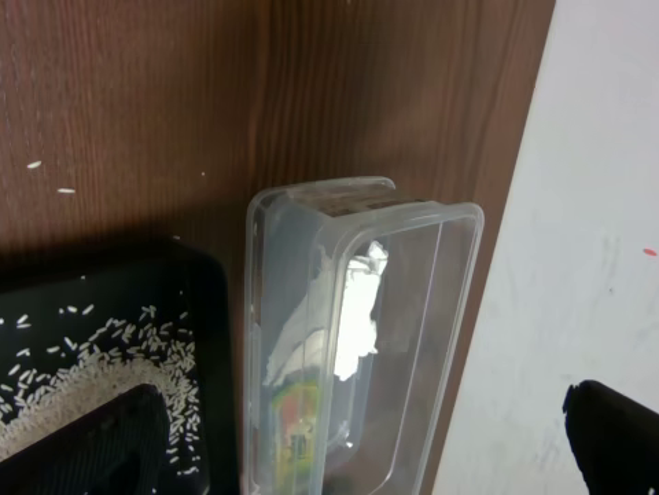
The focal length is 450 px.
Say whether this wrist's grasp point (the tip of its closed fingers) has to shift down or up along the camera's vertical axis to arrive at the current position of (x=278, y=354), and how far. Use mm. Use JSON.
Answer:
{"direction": "down", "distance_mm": 50}

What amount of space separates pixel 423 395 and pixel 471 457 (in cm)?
33.1

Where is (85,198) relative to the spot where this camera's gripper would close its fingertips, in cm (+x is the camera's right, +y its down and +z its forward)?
(-13.9, -6.0, 15.8)

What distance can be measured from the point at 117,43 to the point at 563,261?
47.1 cm

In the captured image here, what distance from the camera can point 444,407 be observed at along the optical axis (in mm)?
642

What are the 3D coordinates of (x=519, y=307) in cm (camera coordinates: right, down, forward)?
(24.0, 7.5, 54.4)

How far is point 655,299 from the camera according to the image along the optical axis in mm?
424

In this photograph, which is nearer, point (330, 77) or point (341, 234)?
point (341, 234)

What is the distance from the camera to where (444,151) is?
16.71 inches

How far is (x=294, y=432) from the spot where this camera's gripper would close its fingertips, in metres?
0.345

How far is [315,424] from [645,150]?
40.9cm

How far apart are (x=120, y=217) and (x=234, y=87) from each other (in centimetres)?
10.4

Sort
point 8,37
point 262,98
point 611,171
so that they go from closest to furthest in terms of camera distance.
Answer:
point 8,37, point 262,98, point 611,171

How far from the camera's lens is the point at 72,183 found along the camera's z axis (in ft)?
0.807

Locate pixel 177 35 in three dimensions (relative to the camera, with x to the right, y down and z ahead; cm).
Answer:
(-8.3, -11.7, 25.1)

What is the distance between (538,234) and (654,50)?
0.700 ft

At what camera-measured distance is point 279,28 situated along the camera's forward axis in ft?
0.934

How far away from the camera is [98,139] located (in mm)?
246

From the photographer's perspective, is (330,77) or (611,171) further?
(611,171)

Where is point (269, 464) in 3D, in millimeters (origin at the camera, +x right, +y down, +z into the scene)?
(-55, 200, 415)

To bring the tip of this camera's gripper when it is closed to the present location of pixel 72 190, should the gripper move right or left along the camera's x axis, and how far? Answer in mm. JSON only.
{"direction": "left", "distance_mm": 143}

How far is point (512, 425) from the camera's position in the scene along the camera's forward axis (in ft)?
1.912

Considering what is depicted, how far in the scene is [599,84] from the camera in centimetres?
43.2

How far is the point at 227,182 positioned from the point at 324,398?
0.180 m

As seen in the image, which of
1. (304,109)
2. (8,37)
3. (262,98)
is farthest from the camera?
(304,109)

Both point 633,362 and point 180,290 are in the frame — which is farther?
point 633,362

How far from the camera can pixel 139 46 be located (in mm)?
241
